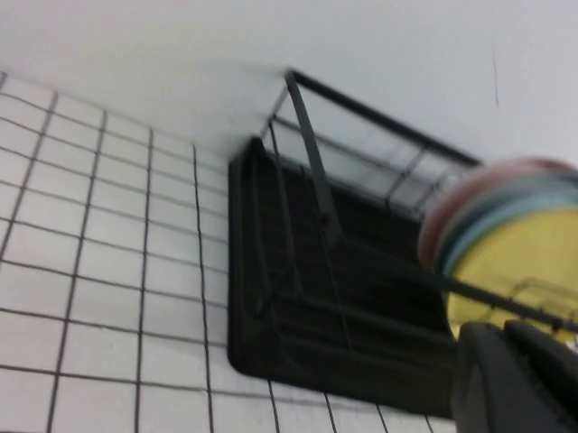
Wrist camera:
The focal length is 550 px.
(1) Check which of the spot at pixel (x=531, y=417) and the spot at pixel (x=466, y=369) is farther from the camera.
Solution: the spot at pixel (x=466, y=369)
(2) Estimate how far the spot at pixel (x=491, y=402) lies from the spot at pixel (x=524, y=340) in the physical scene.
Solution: 2.4 cm
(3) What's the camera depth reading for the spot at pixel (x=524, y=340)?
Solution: 10.2 cm
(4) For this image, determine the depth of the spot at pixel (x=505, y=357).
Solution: 9.5 cm
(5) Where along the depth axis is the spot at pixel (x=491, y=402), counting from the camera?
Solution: 8.3 cm
